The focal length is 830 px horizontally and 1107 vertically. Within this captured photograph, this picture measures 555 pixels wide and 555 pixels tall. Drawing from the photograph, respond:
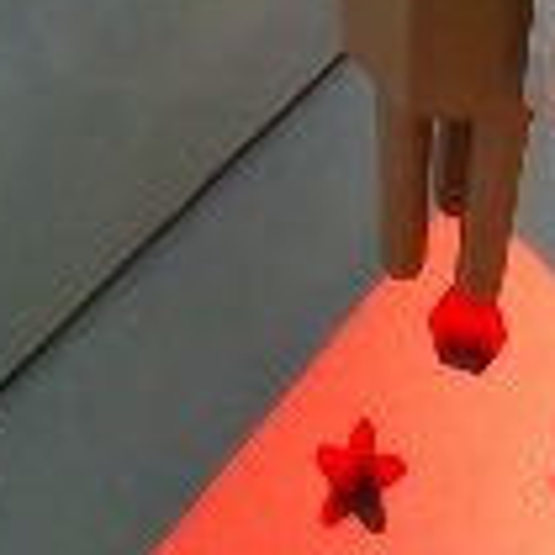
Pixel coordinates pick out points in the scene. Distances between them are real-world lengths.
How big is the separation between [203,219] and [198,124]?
3.9 cm

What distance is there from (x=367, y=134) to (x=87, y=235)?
156 mm

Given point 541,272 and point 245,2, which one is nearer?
point 541,272

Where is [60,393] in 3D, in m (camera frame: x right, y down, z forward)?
(-0.104, 0.041, 0.435)

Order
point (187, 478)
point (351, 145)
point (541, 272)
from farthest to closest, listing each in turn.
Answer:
1. point (351, 145)
2. point (187, 478)
3. point (541, 272)

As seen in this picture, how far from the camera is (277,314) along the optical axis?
436 millimetres

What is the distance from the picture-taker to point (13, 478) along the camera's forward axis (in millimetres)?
422

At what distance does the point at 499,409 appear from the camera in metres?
0.349

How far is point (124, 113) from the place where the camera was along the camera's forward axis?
0.441 m

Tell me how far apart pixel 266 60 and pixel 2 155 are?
0.142 meters

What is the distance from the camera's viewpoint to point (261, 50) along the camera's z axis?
1.533 feet

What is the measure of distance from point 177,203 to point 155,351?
6.1 cm

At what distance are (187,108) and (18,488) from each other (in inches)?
6.33

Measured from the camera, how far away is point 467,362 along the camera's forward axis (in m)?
0.408

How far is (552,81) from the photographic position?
0.123 metres

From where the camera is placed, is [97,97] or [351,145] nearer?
[97,97]

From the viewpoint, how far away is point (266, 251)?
451 millimetres

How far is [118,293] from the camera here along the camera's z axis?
0.452 m

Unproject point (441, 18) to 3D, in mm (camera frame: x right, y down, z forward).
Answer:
(27, -32, 134)

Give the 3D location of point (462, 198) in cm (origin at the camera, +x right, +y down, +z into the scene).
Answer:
(4.6, -1.5, 20.3)

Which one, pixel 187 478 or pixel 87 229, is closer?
pixel 187 478

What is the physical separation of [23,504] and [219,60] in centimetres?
19.0

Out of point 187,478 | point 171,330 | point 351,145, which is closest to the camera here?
point 187,478
